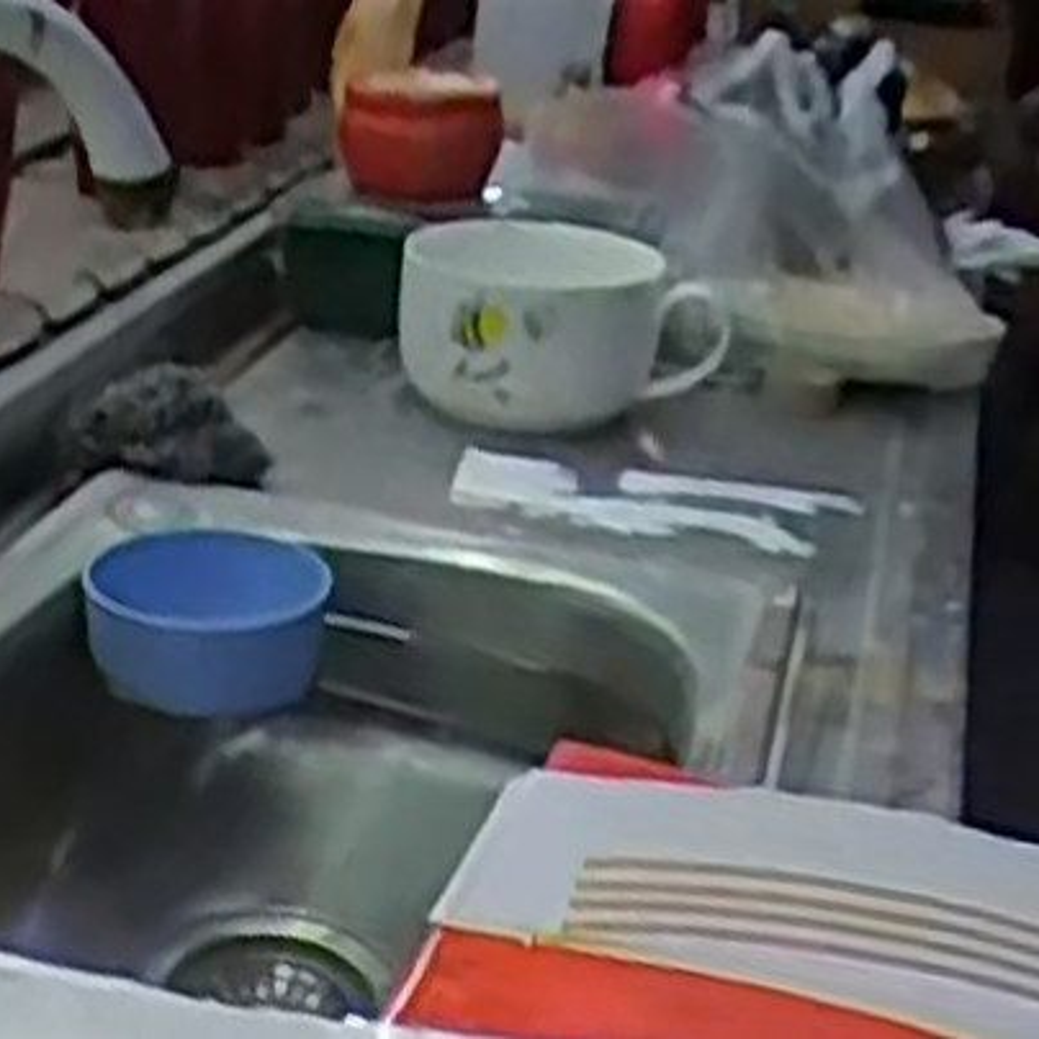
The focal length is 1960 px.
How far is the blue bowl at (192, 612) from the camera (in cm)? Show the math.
Edges: (80, 585), (333, 585)
Physical span ≈ 11.6 cm
Apparent span = 333 - 80 = 253 px
Depth = focal length × physical span / apparent span = 1960 × 11.6 / 253 = 89.9 cm
